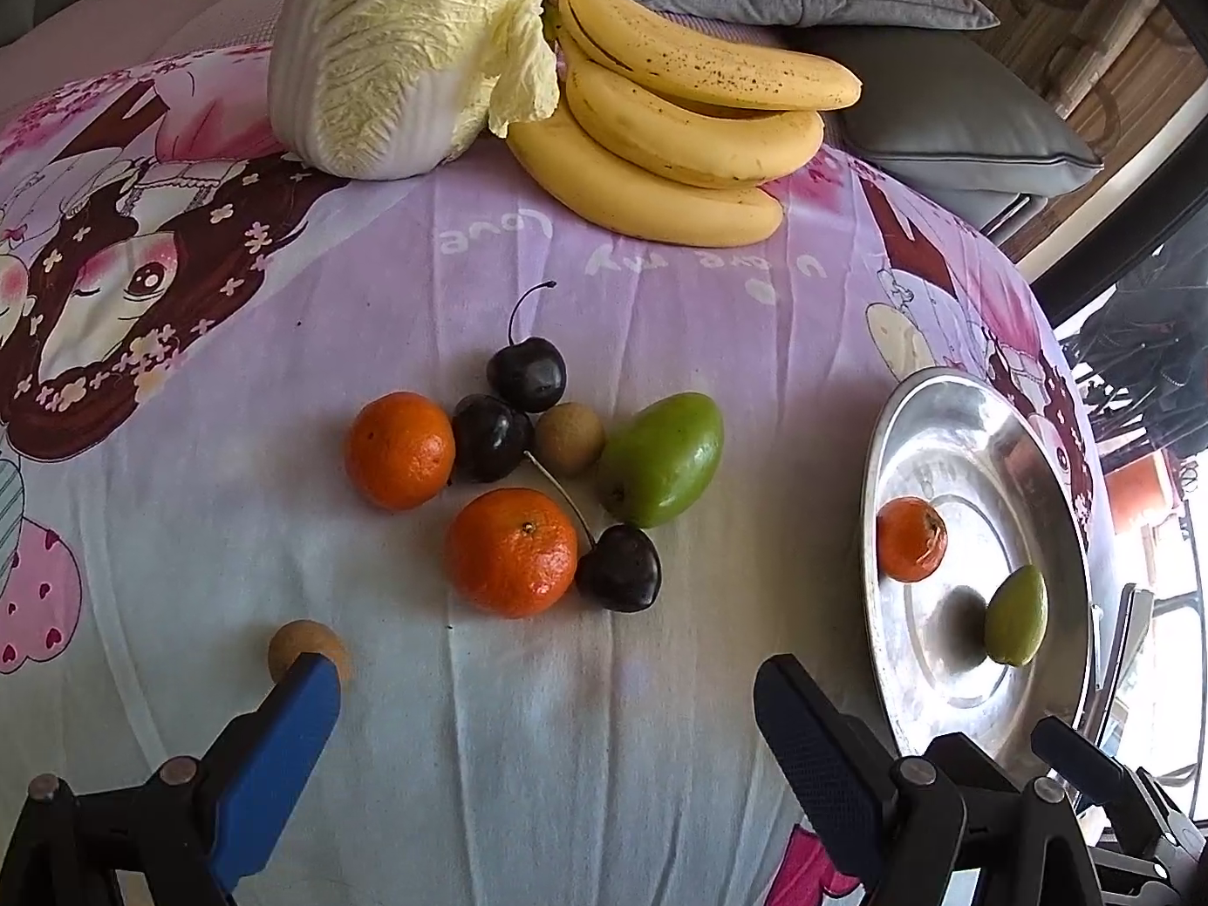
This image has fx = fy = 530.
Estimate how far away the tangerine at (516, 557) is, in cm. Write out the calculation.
Physical size ≈ 3.9 cm
Endpoints: (465, 506), (558, 599)
Apparent size = sqrt((558 - 465)^2 + (599 - 506)^2) = 132 px
Depth = focal length * physical size / apparent size = 530 * 3.9 / 132 = 15.7 cm
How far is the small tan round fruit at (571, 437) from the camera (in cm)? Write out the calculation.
Physical size ≈ 2.5 cm
Endpoints: (537, 455), (601, 423)
Apparent size = sqrt((601 - 537)^2 + (455 - 423)^2) = 72 px
Depth = focal length * physical size / apparent size = 530 * 2.5 / 72 = 18.4 cm
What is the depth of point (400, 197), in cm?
21.9
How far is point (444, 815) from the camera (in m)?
0.149
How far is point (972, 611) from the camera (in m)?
0.215
